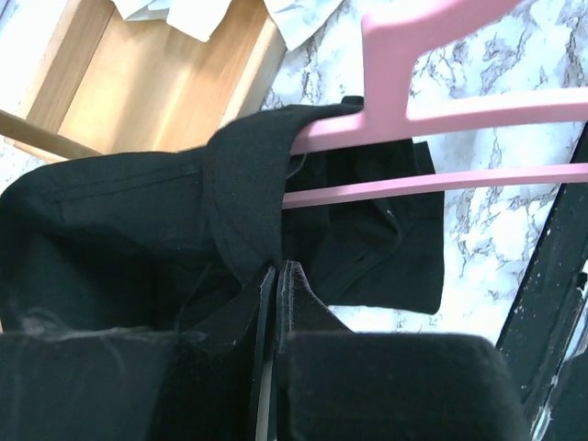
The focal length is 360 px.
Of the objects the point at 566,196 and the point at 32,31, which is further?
the point at 32,31

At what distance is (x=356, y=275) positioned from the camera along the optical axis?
1.223 feet

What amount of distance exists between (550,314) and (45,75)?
23.98 inches

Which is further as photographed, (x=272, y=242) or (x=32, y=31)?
(x=32, y=31)

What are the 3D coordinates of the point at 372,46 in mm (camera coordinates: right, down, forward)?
(23, -55, 111)

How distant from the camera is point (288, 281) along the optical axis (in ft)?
0.380

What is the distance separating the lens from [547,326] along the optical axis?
38.0cm

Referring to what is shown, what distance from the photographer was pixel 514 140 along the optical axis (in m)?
0.397

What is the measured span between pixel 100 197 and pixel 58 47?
327 millimetres

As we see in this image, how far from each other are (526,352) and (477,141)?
0.770ft

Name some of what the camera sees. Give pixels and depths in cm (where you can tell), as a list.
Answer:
- hanger (478, 110)
- shirt (120, 220): 18.3 cm

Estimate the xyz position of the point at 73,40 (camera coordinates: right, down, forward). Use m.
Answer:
(-0.257, -0.212, 0.409)

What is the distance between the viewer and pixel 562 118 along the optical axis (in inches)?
5.70

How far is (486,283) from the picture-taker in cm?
38.9

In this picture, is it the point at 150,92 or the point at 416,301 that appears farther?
the point at 150,92

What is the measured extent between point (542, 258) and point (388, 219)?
182mm

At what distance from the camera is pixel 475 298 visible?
38.9cm

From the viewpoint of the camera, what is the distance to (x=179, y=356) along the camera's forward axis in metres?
0.036
